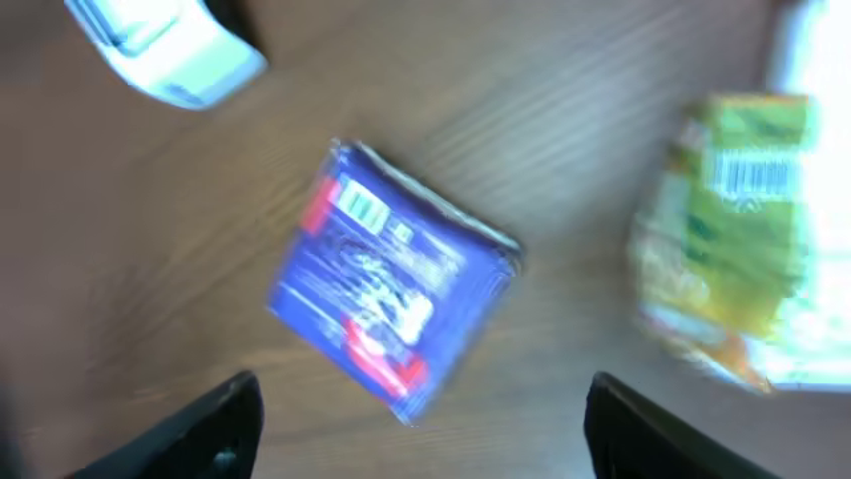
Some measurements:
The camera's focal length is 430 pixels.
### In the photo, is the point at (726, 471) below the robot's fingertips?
Yes.

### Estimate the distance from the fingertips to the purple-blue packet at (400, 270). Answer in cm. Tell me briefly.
Approximately 15.4 cm.

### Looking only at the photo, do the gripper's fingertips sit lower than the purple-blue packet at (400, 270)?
Yes.

